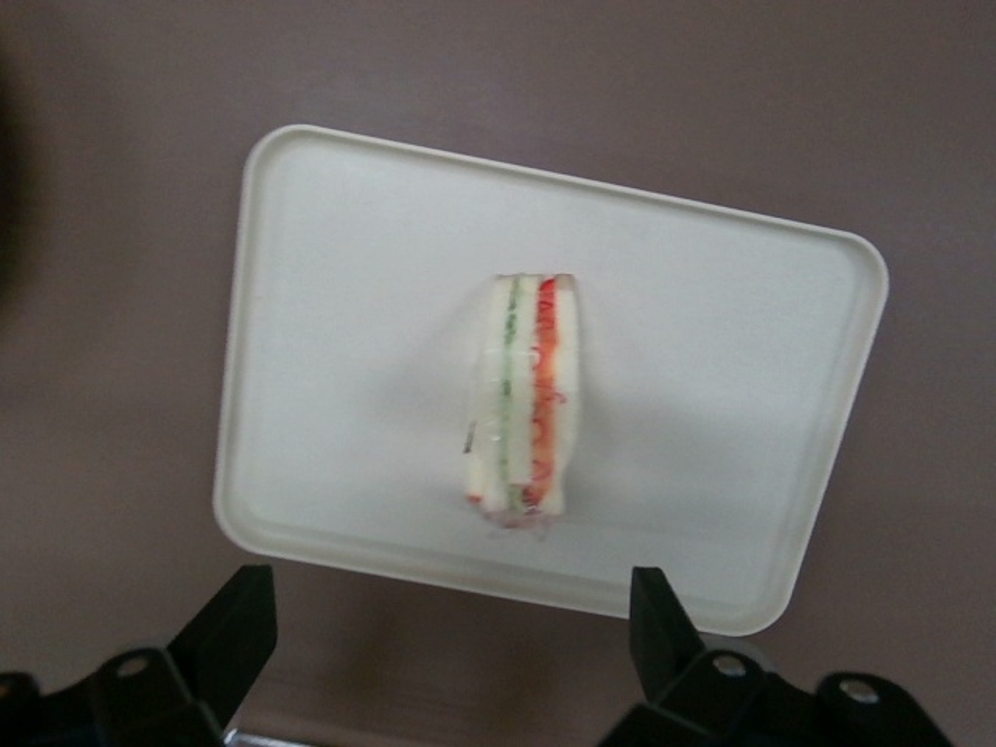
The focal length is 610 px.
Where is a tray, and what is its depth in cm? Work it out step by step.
Location: (732, 319)
Edge pixels: (230, 328), (838, 447)
Apparent size = sqrt((838 - 230)^2 + (447 - 328)^2) = 620 px
Real size ≈ 38.6 cm
Depth = focal length * real size / apparent size = 610 * 38.6 / 620 = 38.0 cm
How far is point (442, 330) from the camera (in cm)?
36.9
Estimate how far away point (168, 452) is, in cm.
38.8
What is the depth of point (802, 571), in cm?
39.9
